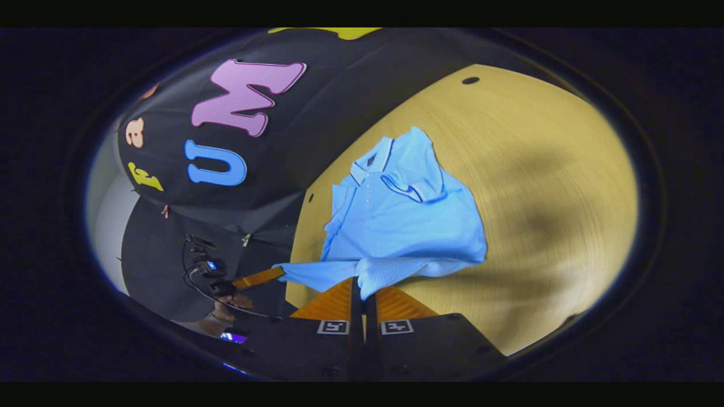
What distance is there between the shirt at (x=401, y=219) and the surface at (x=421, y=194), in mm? About 66 mm, straight-line.
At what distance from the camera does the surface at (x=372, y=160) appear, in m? Somewhere near 0.50 m.
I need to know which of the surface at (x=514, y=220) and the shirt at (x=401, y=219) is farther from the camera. That's the shirt at (x=401, y=219).
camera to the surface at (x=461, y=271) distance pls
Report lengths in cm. About 19 cm from the camera.
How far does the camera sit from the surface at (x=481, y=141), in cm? Roughly 23 cm.
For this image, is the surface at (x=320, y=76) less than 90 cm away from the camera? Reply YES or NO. YES.
